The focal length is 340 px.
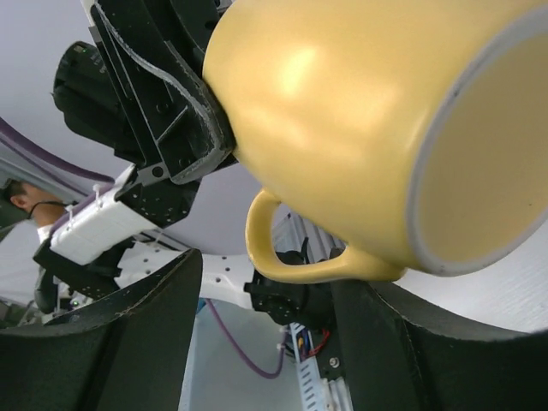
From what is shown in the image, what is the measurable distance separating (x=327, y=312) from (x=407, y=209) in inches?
18.30

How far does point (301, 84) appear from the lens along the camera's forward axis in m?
0.073

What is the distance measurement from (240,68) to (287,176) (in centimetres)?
3.5

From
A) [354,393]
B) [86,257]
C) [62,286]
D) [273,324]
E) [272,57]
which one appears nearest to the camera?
[272,57]

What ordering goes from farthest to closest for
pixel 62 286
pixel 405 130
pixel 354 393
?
pixel 62 286 > pixel 354 393 > pixel 405 130

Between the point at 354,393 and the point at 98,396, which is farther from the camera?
the point at 354,393

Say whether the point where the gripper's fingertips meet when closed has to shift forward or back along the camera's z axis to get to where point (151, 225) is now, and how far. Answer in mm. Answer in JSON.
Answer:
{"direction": "forward", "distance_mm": 196}

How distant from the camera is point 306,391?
49.0 cm

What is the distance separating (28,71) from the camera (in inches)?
23.51

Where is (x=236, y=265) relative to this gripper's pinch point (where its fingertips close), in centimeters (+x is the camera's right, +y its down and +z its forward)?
(-4.8, 5.8, 31.6)

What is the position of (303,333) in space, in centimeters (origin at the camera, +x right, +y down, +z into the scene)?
(4.9, 20.7, 55.5)

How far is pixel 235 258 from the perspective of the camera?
0.472 metres

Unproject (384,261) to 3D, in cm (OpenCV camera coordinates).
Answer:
(2.7, 1.3, 8.2)

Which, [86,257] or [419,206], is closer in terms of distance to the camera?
[419,206]

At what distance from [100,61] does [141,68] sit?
0.105 metres

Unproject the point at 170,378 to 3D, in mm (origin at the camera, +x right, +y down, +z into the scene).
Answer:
(-31, 51, 101)

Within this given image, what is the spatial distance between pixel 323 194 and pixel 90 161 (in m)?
0.747

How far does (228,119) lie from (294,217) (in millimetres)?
664

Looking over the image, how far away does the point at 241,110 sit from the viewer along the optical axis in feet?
0.313

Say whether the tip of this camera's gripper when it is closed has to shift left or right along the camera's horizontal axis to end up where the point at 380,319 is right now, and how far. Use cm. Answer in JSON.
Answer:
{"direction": "right", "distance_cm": 3.0}

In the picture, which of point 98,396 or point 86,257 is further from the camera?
point 86,257

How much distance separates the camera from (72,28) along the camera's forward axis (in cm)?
56.3

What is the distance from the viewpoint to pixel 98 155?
695 mm

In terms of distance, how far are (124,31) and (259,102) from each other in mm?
105

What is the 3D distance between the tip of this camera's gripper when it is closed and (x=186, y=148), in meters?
0.064

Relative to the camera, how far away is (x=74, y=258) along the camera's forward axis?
42.2 centimetres

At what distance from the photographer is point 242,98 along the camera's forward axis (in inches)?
3.71
